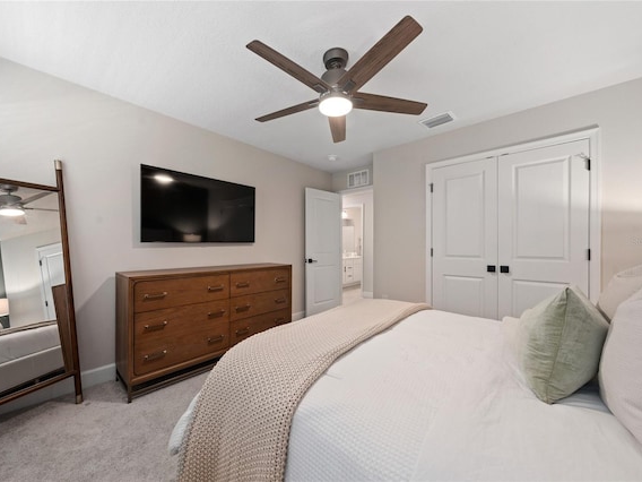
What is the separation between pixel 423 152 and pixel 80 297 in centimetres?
376

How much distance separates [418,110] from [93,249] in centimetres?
281

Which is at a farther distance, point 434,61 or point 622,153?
point 622,153

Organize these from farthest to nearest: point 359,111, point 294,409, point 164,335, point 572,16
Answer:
1. point 359,111
2. point 164,335
3. point 572,16
4. point 294,409

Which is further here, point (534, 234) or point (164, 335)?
point (534, 234)

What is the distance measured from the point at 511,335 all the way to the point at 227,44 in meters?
2.31

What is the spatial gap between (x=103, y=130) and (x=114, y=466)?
96.6 inches

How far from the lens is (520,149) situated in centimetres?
287

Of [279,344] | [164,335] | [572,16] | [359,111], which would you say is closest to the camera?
[279,344]

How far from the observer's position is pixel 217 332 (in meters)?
2.53

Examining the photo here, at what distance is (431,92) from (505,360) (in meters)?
2.14

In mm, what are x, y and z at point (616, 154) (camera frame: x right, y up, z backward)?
(2454, 720, -2445)

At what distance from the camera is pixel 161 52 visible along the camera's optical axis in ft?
6.06

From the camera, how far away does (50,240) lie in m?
1.98

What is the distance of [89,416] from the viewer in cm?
184

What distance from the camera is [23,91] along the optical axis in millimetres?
1956

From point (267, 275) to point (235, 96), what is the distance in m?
1.74

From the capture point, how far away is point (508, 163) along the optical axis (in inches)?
115

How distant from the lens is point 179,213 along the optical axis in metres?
2.78

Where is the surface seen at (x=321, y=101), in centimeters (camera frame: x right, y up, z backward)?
(0, 88, -178)

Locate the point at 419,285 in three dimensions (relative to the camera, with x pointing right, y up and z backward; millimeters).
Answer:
(1197, -546, -3479)

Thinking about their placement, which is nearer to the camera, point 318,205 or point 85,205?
point 85,205

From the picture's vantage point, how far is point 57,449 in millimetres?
1526
